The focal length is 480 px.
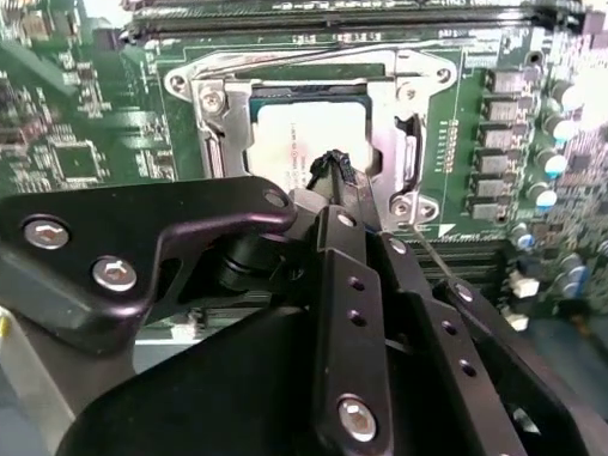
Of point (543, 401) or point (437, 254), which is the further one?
point (437, 254)

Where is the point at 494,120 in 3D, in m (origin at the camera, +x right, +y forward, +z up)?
(0.069, 0.171, 0.039)

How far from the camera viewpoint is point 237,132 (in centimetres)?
17.3

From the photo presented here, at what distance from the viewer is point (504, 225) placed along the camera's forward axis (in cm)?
20.3

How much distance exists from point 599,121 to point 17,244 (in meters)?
0.193

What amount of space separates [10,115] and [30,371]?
13.7 cm

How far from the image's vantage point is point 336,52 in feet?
0.531

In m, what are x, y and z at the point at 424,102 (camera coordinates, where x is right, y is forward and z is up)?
(0.043, 0.170, 0.045)

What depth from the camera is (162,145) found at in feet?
0.600

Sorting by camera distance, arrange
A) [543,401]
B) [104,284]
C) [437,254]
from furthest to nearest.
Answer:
[437,254] > [543,401] > [104,284]

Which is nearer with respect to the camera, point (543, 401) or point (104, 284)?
point (104, 284)

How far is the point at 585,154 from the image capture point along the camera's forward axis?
18.4cm

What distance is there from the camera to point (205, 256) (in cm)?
11.3

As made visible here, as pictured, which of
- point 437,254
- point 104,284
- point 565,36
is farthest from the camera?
point 437,254

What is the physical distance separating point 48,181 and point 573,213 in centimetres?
21.9

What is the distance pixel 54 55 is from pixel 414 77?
127mm

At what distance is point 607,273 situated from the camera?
8.54 inches

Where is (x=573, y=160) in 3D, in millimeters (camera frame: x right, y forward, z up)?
(107, 186, 27)

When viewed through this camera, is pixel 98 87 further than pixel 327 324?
Yes

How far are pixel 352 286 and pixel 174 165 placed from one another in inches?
4.54

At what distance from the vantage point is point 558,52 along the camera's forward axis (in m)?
0.164

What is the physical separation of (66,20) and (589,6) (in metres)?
0.168

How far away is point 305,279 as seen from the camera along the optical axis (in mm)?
104
